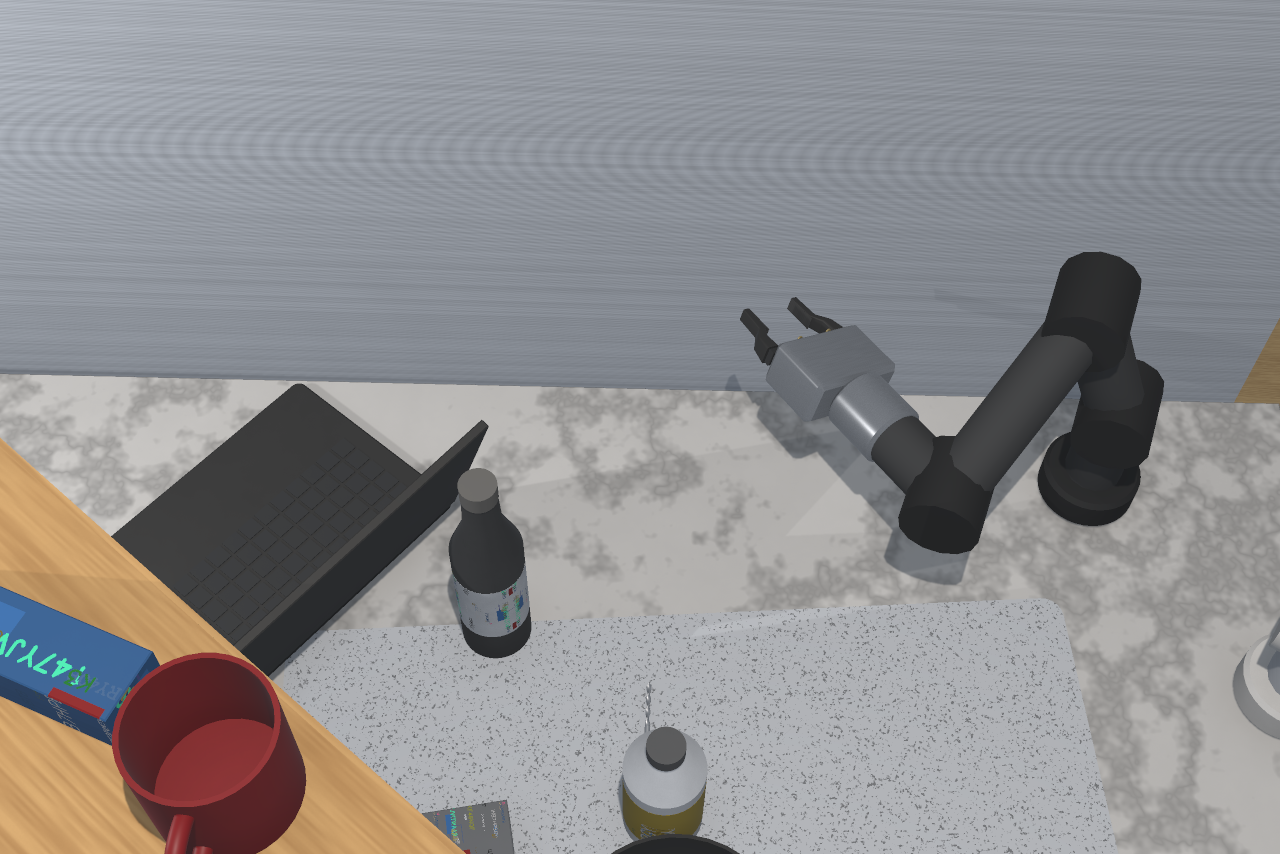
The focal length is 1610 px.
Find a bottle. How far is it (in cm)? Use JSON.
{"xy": [489, 570], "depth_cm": 126.2}
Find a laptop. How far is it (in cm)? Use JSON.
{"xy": [289, 523], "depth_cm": 144.2}
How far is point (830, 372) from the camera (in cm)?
136.1
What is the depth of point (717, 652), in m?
1.387
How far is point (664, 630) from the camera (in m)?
1.398
